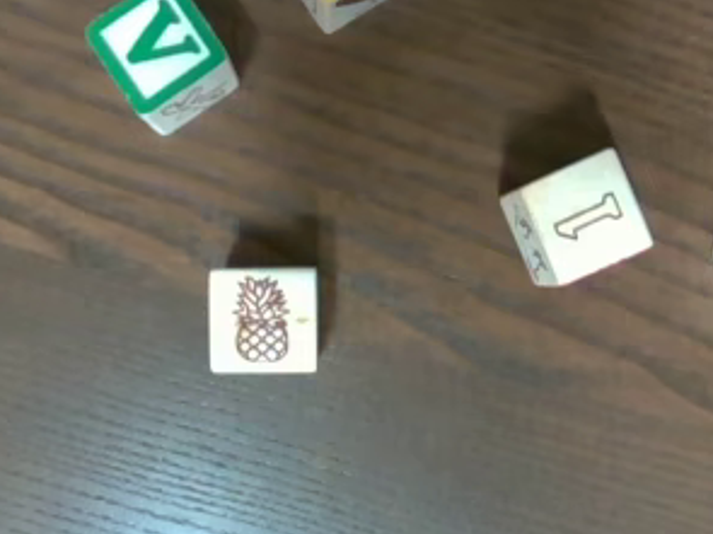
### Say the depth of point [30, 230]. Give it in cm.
approximately 24.7 cm

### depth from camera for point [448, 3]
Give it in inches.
approximately 10.0 in

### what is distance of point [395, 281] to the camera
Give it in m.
approximately 0.251 m

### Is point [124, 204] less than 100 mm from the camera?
no

